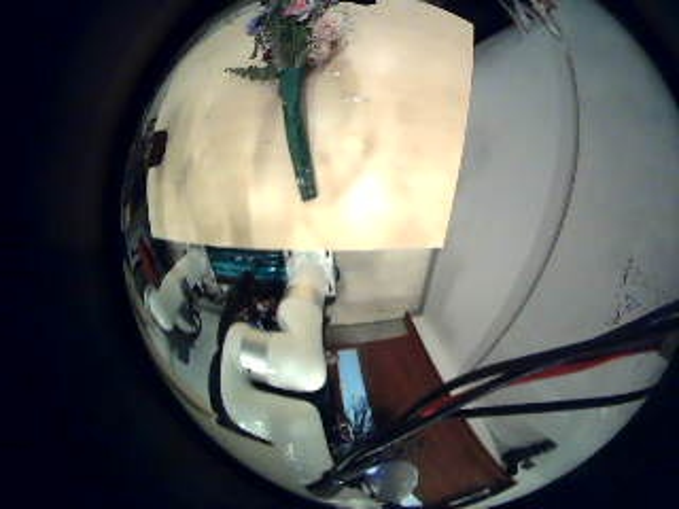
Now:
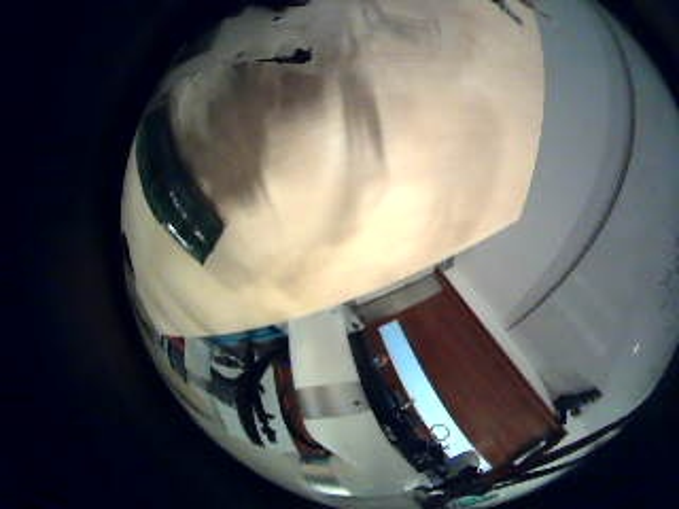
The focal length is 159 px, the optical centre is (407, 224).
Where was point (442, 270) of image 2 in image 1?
[411, 316]
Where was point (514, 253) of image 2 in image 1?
[472, 304]
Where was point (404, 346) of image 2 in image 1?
[356, 375]
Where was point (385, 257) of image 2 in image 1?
[364, 233]
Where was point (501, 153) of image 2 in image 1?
[422, 206]
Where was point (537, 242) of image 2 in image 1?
[490, 294]
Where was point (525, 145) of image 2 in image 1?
[439, 205]
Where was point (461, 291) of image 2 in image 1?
[425, 340]
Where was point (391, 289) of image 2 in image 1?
[359, 320]
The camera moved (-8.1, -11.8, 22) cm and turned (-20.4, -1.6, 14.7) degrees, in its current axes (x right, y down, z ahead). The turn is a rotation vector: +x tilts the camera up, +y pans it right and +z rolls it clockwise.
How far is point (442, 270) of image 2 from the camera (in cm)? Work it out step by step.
Same point in image 1: (411, 316)
Lens distortion: too large to triangulate
Estimated depth ~ 152.8 cm
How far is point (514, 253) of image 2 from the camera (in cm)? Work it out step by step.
Same point in image 1: (472, 304)
Lens distortion: too large to triangulate
Estimated depth ~ 79.1 cm
